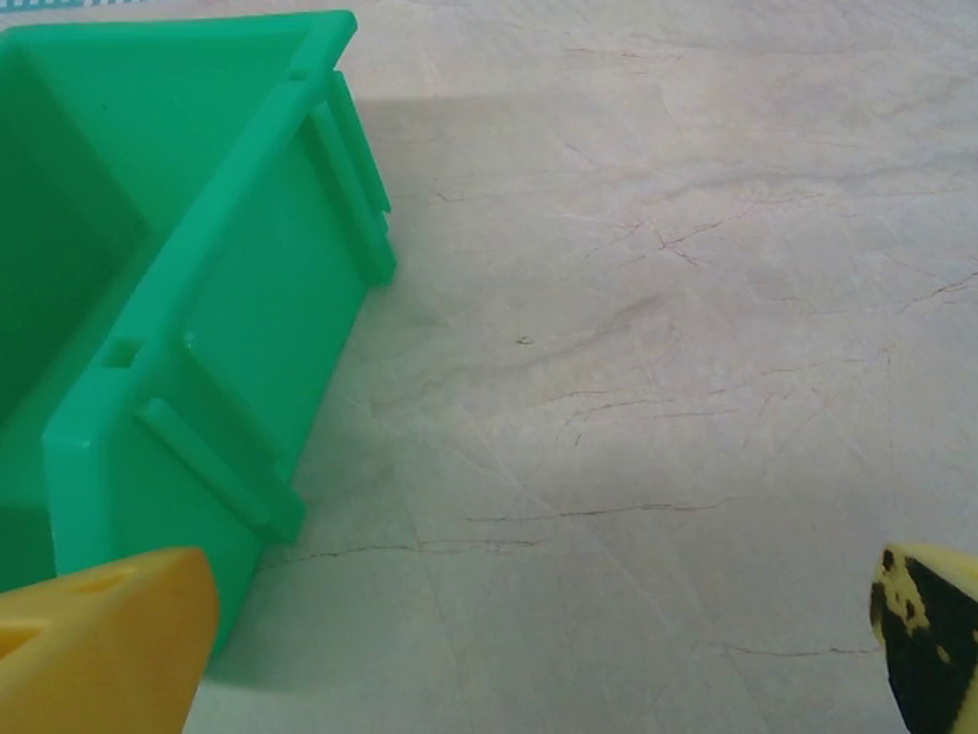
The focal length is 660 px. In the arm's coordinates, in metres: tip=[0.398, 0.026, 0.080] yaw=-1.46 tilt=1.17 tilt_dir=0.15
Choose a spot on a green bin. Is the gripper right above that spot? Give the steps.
Green bin: at (196, 245)
Spot straight below the gripper: (575, 691)
Gap right in the picture ≈ -0.066 m
Gap up in the picture ≈ 0.064 m
Picture right, in the arm's axes = (cos(yaw), sin(yaw)) = (cos(-1.46), sin(-1.46)) = (0.111, -0.994)
Picture up, in the arm's axes = (-sin(yaw), cos(yaw)) = (0.994, 0.111)
Move = gap right × picture right + gap up × picture up = -0.066 × (0.111, -0.994) + 0.064 × (0.994, 0.111) = (0.056, 0.073) m
Target = tip + move = (0.398, 0.026) + (0.056, 0.073) = (0.454, 0.099) m
Length of the move = √(0.056² + 0.073²) = 0.092 m
Lined up (within 0.02 m)? 0.092 ≥ 0.02, so no
